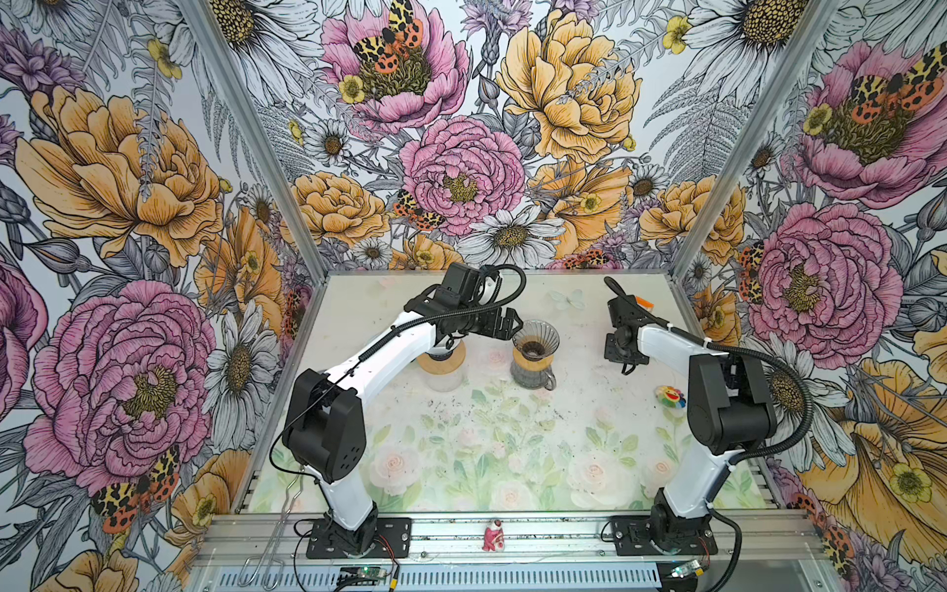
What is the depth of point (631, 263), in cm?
126.5
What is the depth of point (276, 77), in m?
0.829
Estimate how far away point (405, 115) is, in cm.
90.0
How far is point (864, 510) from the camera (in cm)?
67.4
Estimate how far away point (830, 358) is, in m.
0.735
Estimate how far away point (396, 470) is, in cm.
84.0
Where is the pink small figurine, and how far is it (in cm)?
(494, 536), 71.7 cm
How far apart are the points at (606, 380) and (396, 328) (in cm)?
64.4
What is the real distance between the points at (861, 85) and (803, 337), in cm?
47.6
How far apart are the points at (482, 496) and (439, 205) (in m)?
0.766
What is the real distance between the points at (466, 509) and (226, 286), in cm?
71.1
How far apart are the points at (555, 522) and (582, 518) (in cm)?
5.8
